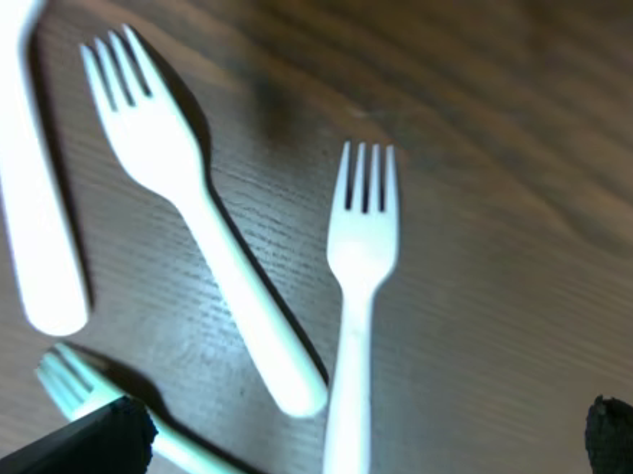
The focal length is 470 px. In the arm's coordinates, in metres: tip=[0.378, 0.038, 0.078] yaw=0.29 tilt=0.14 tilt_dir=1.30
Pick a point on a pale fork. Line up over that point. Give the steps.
Pale fork: pixel (82, 391)
Where the gripper would land: (344, 271)
Error right in the picture ~ -0.105 m
Error up in the picture ~ -0.047 m
Picture right, in the arm's axes = (cos(yaw), sin(yaw)) = (cos(0.29), sin(0.29)) = (0.958, 0.286)
Picture up, in the arm's axes = (-sin(yaw), cos(yaw)) = (-0.286, 0.958)
Move = error right * picture right + error up * picture up = -0.105 * (0.958, 0.286) + (-0.047) * (-0.286, 0.958) = (-0.087, -0.075) m
Goal = tip + move = (0.378, 0.038) + (-0.087, -0.075) = (0.291, -0.037) m
Length of the move = sqrt((-0.087)**2 + (-0.075)**2) = 0.115 m
Already lined up (within 0.02 m)? 0.115 >= 0.02, so no
